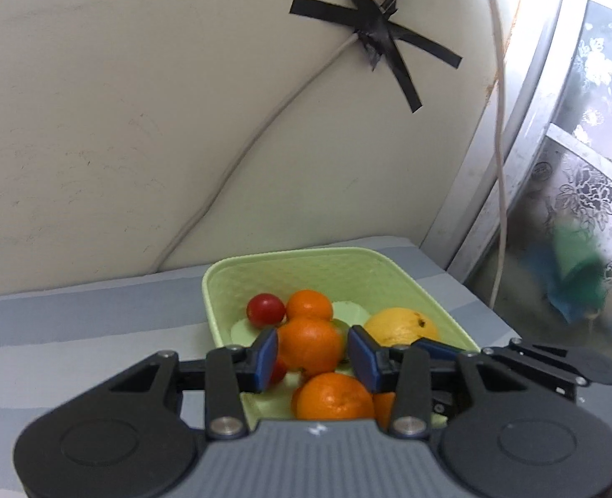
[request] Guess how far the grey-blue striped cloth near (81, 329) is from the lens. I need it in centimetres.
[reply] Maybe 18.7 centimetres.
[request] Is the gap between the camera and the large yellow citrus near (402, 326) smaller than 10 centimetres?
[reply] no
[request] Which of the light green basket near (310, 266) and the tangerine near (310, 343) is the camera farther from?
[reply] That's the light green basket.
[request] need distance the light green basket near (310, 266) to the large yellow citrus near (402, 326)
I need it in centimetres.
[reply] Around 9.8 centimetres, point to point.
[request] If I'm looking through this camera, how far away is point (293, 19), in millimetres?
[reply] Somewhere near 196 millimetres.
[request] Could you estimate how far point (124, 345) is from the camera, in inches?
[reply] It's roughly 7.5 inches from the lens.
